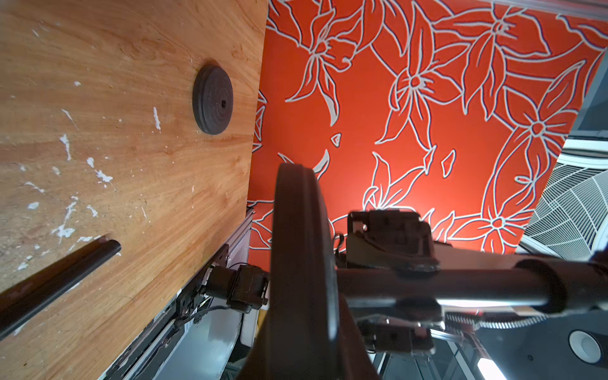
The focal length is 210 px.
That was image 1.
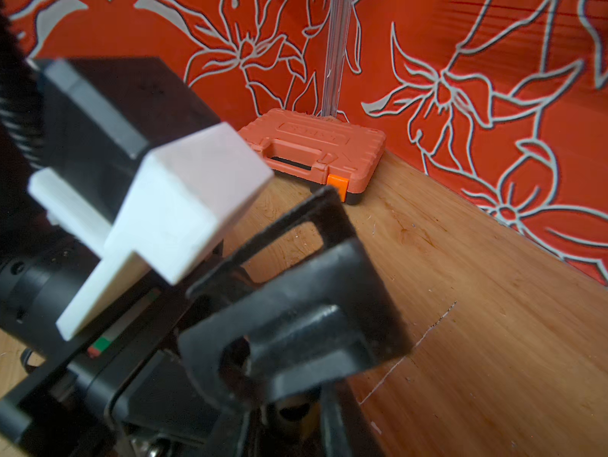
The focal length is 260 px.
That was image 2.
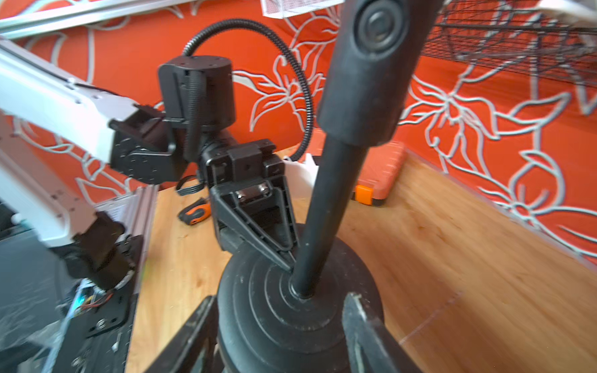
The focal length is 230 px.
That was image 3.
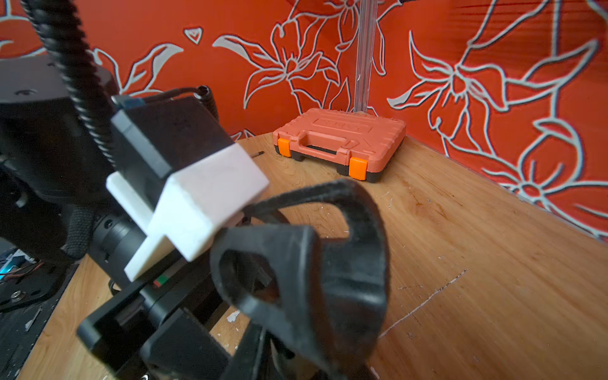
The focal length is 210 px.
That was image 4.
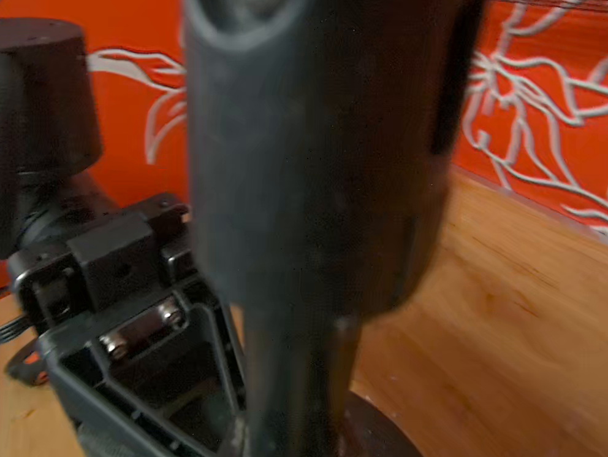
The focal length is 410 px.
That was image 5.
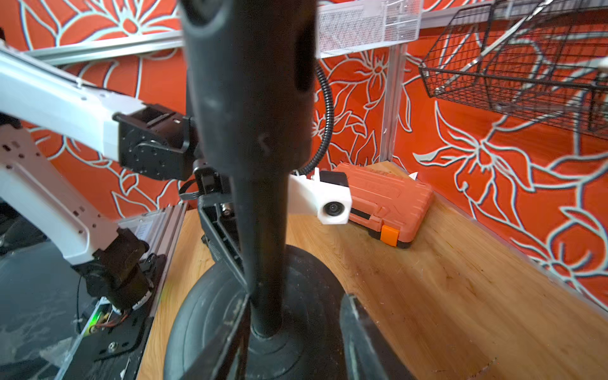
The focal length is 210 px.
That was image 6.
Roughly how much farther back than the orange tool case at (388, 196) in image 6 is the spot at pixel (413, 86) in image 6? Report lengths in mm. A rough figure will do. 118 mm.
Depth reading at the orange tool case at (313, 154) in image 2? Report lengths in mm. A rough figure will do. 449 mm.
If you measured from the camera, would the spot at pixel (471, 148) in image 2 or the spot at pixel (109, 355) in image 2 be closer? The spot at pixel (109, 355) in image 2.
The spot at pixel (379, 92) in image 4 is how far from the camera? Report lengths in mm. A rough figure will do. 681 mm.
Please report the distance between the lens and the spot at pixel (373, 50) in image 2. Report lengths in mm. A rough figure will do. 593 mm.
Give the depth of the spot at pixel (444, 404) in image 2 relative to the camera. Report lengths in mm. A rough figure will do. 240 mm.
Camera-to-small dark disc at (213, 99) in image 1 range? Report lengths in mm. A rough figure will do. 360 mm.
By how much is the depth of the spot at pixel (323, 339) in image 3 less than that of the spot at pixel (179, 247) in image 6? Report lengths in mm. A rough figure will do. 416 mm.
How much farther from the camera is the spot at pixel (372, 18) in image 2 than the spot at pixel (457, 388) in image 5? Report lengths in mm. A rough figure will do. 178 mm.
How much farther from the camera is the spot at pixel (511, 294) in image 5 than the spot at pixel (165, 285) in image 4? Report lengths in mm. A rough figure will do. 346 mm.
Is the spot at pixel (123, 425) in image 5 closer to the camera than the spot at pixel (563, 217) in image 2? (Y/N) Y.
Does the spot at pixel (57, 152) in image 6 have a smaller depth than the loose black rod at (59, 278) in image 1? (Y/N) N.
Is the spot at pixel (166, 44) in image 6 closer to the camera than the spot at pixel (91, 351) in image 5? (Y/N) N.
